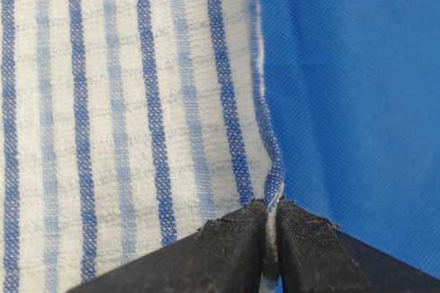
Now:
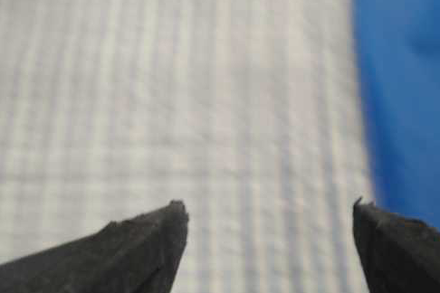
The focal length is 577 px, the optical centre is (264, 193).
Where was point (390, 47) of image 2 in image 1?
out of view
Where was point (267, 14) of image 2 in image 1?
out of view
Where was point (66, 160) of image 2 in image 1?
out of view
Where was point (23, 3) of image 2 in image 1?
out of view
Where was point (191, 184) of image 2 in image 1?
out of view
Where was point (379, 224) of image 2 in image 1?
on the gripper
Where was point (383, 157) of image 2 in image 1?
out of view
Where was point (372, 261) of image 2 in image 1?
on the gripper
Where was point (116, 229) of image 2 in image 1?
on the gripper
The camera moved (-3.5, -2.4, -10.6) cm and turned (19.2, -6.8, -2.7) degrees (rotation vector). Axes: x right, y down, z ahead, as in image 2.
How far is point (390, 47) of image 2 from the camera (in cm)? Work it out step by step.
In image 1: out of view, so can't triangulate
Depth by eye ≈ 42.9 cm
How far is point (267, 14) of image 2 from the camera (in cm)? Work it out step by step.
In image 1: out of view, so can't triangulate
Depth by eye ≈ 44.2 cm
